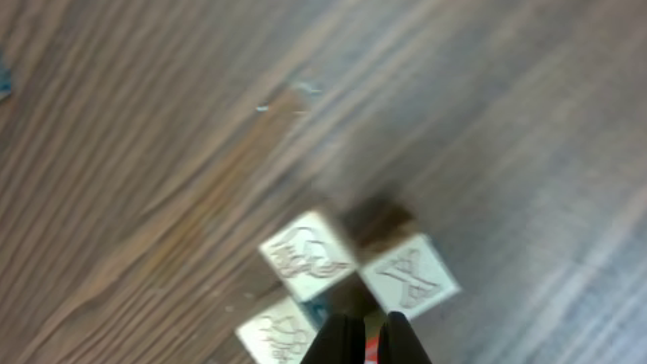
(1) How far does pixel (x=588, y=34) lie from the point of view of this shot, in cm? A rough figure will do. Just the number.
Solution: 18
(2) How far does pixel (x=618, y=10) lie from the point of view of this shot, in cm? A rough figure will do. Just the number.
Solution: 18
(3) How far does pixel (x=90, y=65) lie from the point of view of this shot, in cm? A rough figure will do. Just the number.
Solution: 22
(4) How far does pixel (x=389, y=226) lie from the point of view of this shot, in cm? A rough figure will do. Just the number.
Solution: 21
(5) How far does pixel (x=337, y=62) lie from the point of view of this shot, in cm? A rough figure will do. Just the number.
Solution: 20
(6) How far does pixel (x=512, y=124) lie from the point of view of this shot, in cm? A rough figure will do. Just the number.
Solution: 19
